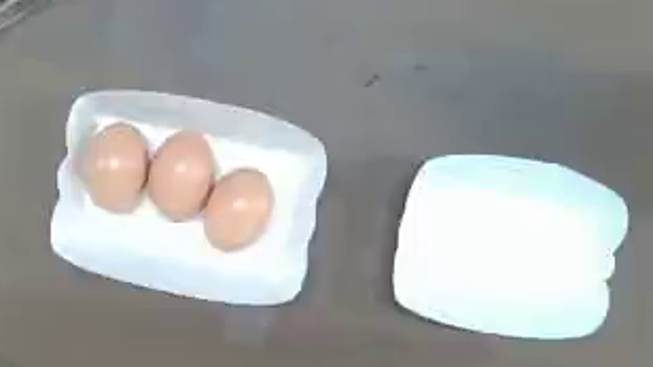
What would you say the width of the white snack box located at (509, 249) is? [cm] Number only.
14.3
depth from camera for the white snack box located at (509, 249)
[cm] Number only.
54.8
